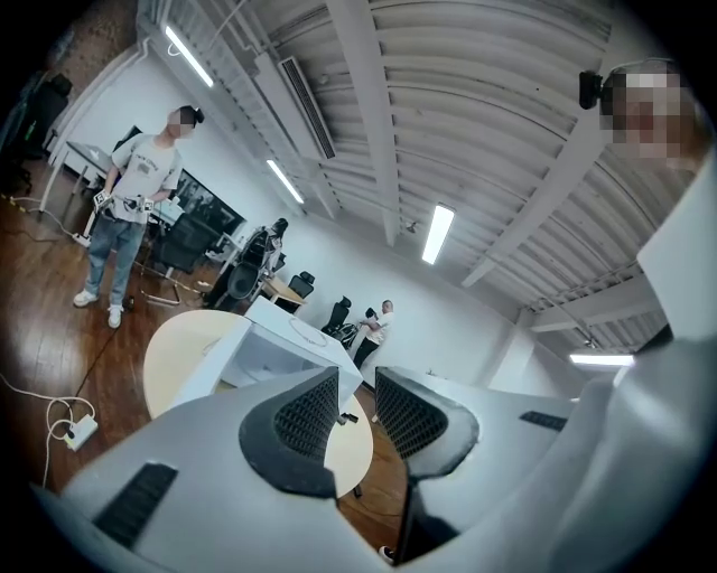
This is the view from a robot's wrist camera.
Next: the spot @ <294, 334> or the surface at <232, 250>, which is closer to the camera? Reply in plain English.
The spot @ <294, 334>, I think.
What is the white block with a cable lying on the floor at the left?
It looks like a power strip.
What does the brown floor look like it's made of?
Wood planks
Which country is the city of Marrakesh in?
Morocco
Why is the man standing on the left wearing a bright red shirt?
His T-shirt is actually white or pale grey.
